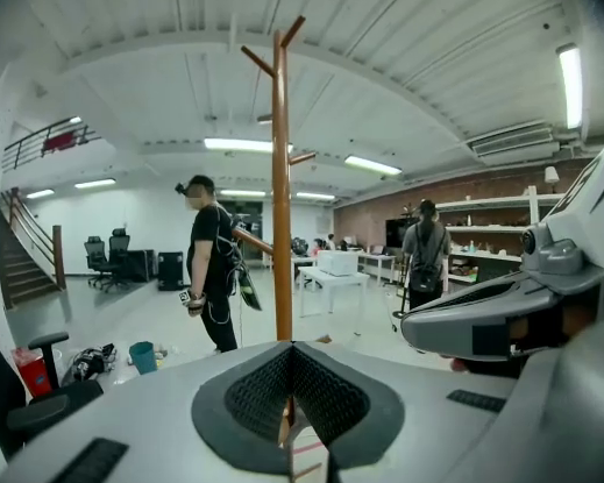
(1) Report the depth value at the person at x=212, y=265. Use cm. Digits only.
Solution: 106.6
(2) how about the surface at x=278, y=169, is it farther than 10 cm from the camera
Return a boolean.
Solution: True
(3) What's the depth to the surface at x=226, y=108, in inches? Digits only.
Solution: 73.3
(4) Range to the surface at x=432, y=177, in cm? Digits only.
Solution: 351.7
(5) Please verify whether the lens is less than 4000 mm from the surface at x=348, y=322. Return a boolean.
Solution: True
